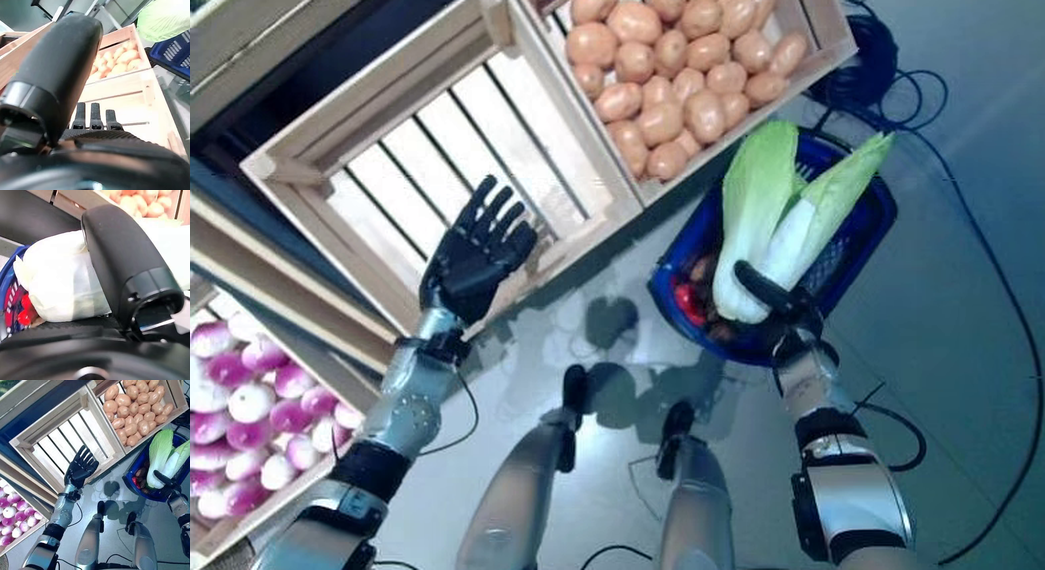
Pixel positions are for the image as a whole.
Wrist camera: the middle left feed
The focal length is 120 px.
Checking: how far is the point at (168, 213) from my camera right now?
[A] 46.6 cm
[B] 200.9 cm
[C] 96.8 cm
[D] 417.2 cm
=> [A] 46.6 cm
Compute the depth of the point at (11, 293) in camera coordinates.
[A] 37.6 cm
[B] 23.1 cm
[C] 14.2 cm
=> [B] 23.1 cm
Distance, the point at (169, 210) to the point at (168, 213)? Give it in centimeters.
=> 1.3 cm
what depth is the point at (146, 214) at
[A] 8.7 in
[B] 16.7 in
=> [B] 16.7 in
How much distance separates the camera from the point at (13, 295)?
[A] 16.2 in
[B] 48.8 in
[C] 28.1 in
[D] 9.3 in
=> [D] 9.3 in
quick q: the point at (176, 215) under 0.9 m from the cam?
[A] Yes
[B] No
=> [A] Yes
